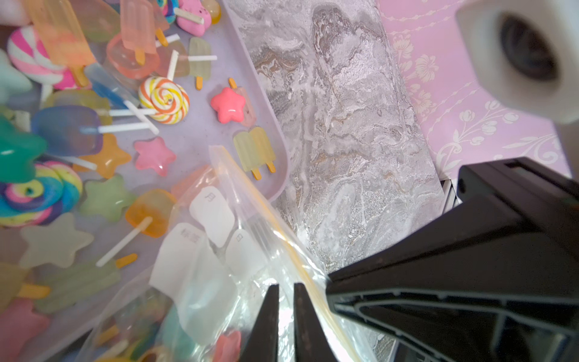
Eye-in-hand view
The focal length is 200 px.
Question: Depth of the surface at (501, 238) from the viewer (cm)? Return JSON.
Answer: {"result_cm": 7.2}

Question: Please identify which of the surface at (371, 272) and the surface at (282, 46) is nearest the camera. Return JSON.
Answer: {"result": "surface at (371, 272)"}

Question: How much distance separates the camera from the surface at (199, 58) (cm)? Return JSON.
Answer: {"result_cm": 13.6}

